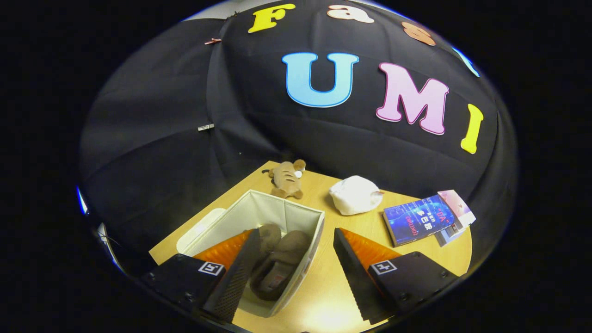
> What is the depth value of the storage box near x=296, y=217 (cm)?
Approximately 33.1 centimetres.
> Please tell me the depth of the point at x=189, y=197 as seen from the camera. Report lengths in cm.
Approximately 72.2 centimetres.
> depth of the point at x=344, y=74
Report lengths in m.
Approximately 0.476 metres.
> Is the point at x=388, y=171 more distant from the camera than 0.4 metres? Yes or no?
Yes.
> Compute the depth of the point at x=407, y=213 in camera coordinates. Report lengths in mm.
Approximately 404 millimetres.
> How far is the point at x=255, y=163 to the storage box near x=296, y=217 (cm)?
Approximately 68.5 centimetres.
